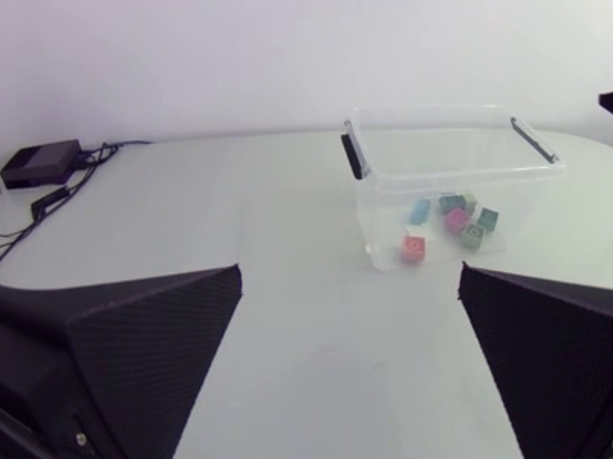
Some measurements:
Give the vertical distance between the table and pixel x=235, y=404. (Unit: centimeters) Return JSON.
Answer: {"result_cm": 0.0}
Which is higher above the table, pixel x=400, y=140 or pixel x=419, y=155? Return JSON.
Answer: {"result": "pixel x=400, y=140"}
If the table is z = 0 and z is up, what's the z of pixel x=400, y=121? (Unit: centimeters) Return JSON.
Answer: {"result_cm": 15.8}
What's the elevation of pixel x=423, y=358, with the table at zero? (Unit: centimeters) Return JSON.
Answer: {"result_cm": 0.0}
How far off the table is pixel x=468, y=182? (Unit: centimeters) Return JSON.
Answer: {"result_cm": 17.0}
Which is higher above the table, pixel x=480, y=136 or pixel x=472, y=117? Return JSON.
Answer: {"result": "pixel x=472, y=117"}
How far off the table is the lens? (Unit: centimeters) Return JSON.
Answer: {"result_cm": 38.4}
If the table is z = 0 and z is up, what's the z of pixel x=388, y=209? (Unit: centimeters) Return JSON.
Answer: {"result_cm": 13.2}
